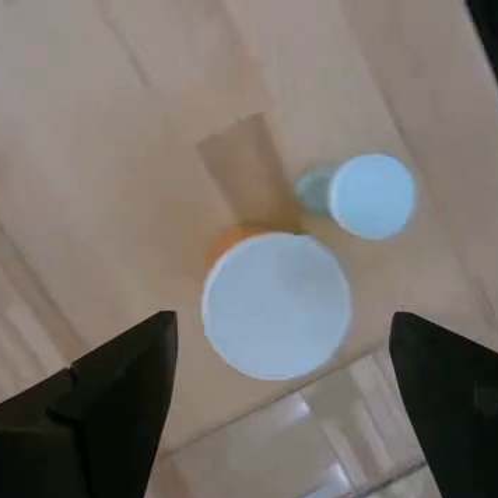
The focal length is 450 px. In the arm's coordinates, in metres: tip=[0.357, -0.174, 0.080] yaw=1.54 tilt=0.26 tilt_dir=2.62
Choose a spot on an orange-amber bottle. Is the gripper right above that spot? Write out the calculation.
Orange-amber bottle: pixel (274, 305)
Where the gripper would land: (276, 309)
Offset right in the image: about 0.000 m
Offset up in the image: about 0.001 m
Image right, in the arm's axes = (cos(yaw), sin(yaw)) = (cos(1.54), sin(1.54)) = (0.031, 1.000)
Image up, in the arm's axes = (-sin(yaw), cos(yaw)) = (-1.000, 0.031)
Move = offset right * image right + offset up * image up = 0.000 * (0.031, 1.000) + 0.001 * (-1.000, 0.031) = (-0.001, 0.000) m
Target = tip + move = (0.357, -0.174) + (-0.001, 0.000) = (0.356, -0.174) m
Distance to move = sqrt((-0.001)^2 + 0.000^2) = 0.001 m
Lined up (within 0.02 m)? 0.001 < 0.02, so yes
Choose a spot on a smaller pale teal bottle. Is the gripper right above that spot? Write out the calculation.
Smaller pale teal bottle: pixel (368, 196)
Where the gripper would land: (276, 309)
Offset right in the image: about 0.030 m
Offset up in the image: about 0.033 m
Image right, in the arm's axes = (cos(yaw), sin(yaw)) = (cos(1.54), sin(1.54)) = (0.031, 1.000)
Image up, in the arm's axes = (-sin(yaw), cos(yaw)) = (-1.000, 0.031)
Move = offset right * image right + offset up * image up = 0.030 * (0.031, 1.000) + 0.033 * (-1.000, 0.031) = (-0.032, 0.031) m
Target = tip + move = (0.357, -0.174) + (-0.032, 0.031) = (0.325, -0.143) m
Distance to move = sqrt((-0.032)^2 + 0.031^2) = 0.045 m
Lined up (within 0.02 m)? 0.045 >= 0.02, so no
